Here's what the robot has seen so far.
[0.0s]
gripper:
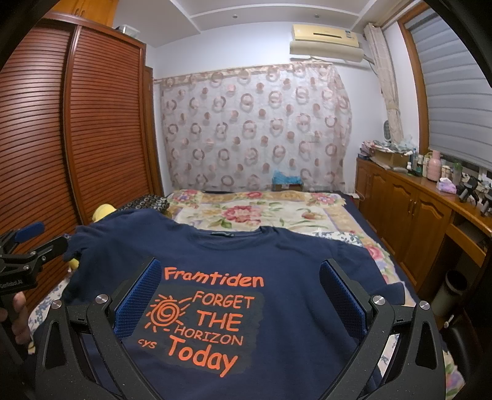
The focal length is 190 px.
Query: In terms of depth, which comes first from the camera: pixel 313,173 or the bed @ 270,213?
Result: the bed @ 270,213
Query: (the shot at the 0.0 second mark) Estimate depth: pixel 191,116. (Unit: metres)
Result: 2.03 m
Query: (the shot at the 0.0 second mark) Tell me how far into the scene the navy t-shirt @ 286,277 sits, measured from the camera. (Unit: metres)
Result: 0.30 m
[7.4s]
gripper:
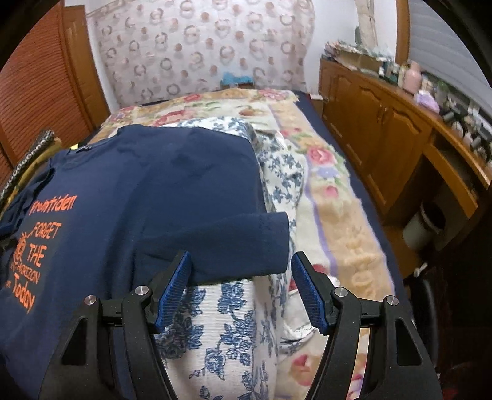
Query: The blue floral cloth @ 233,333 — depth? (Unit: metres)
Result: 0.10 m
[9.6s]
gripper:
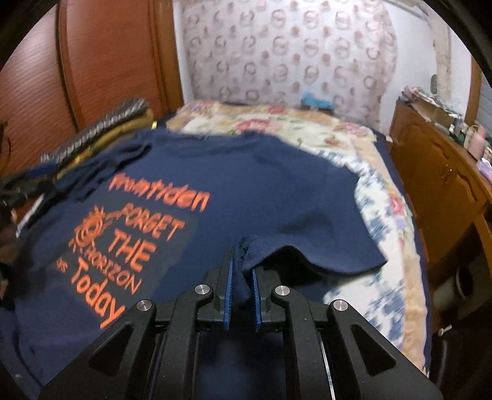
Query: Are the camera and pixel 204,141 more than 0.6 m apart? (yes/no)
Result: no
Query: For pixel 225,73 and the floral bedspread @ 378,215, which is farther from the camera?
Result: pixel 225,73
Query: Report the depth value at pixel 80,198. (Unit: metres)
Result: 0.23 m
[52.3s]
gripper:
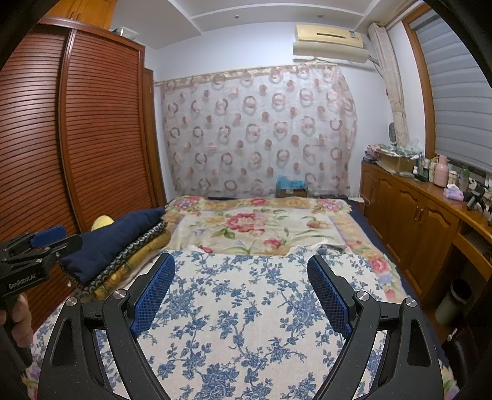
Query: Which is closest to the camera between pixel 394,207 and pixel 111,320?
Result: pixel 111,320
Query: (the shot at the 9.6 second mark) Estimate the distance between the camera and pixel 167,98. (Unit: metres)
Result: 1.21 m
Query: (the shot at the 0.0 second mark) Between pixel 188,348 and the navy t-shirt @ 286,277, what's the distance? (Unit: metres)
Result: 0.20 m
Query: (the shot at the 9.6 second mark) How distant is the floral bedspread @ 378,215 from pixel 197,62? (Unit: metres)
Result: 2.33 m
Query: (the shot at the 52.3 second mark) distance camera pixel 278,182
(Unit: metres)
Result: 2.08 m
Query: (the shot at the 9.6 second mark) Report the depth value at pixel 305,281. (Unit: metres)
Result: 0.14 m
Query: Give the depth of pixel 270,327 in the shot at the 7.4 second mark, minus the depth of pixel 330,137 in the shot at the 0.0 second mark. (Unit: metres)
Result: -1.71 m
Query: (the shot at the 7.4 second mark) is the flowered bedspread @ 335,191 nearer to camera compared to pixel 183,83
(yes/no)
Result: yes
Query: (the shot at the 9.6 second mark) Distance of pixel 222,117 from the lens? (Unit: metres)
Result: 1.18 m
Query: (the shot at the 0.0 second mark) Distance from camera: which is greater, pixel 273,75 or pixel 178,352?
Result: pixel 273,75
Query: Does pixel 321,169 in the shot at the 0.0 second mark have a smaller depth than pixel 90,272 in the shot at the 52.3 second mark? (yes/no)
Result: no
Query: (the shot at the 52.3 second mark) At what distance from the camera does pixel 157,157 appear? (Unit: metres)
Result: 2.17 m
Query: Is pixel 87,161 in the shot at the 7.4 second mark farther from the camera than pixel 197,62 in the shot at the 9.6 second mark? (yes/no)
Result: no
